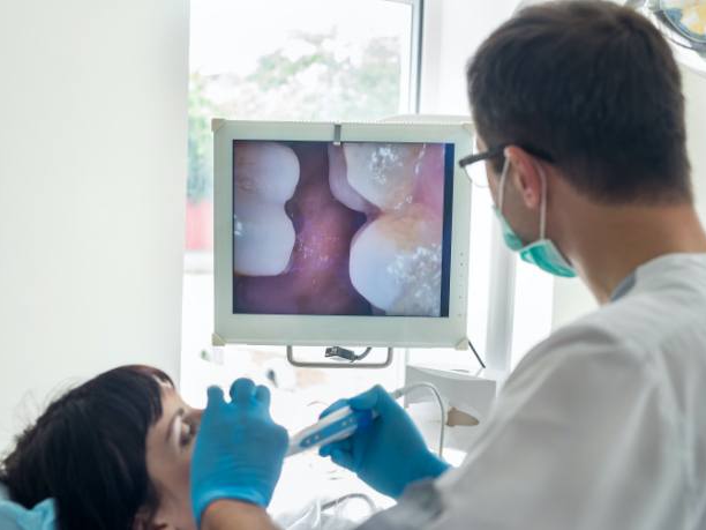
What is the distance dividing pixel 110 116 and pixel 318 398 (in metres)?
0.95

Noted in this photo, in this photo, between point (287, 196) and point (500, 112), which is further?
point (287, 196)

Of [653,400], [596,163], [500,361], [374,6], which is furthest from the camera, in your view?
[374,6]

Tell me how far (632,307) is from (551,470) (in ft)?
0.64

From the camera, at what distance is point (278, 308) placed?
1.61 m

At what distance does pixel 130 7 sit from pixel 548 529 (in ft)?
4.77

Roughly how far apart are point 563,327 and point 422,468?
0.55m

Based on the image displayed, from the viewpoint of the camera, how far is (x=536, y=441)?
0.77 meters

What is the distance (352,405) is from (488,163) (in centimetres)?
48

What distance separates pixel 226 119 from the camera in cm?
157

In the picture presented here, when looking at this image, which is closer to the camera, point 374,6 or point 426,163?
point 426,163

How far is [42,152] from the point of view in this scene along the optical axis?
167 centimetres

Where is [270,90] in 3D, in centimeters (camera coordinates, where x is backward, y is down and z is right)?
(-249, -55, -26)

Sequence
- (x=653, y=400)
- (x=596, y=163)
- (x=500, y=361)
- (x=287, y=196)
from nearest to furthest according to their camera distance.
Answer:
(x=653, y=400) → (x=596, y=163) → (x=287, y=196) → (x=500, y=361)

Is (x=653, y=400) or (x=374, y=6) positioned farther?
(x=374, y=6)

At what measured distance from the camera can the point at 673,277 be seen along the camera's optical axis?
0.87m

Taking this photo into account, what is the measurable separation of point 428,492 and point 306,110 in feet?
6.03

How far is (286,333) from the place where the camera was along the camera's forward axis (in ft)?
5.29

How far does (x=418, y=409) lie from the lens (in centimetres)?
180

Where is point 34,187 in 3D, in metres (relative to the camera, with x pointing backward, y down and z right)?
(-1.67, -0.16, -0.67)

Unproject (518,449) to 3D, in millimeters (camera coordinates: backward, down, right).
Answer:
(-781, 182, 163)

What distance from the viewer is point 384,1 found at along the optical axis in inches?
92.4

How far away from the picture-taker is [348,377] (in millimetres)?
2416
